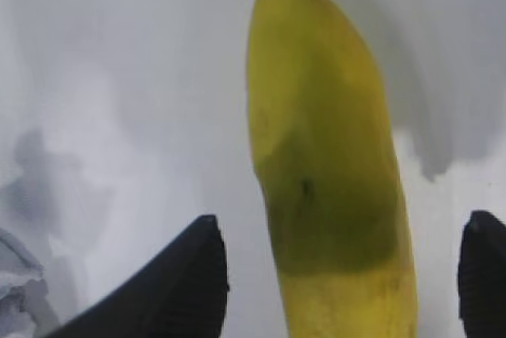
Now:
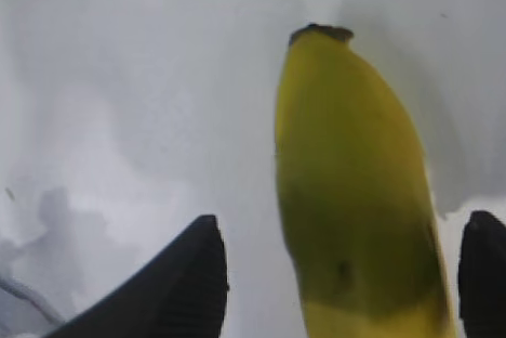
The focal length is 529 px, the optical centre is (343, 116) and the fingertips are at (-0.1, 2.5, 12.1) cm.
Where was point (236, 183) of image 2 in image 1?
[210, 133]
